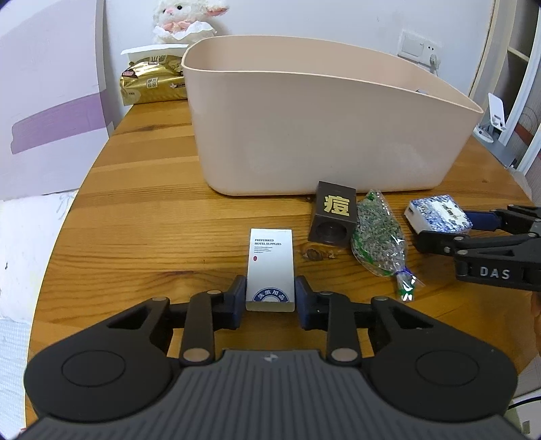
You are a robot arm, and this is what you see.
Operator: Camera-wise, the spot at (95, 93) or the spot at (312, 176), which is closer?
a) the spot at (312, 176) b) the spot at (95, 93)
Robot: a
Operator: Does the spot at (409, 157) lie farther from the camera than the spot at (60, 289)?
a) Yes b) No
Robot: a
Operator: Looking at this photo, what's the depth of the spot at (310, 55)?
a) 62.1 cm b) 29.1 cm
Robot: b
Operator: Less than 21 cm between the lens and the spot at (85, 57)?
a) No b) Yes
Robot: a
Operator: Quick one: depth of the spot at (76, 278)?
a) 15.9 cm b) 31.5 cm c) 62.5 cm
Robot: a
Operator: what is distance between the spot at (85, 57) and the spot at (312, 176)
a) 27.0 cm b) 58.6 cm
Robot: b
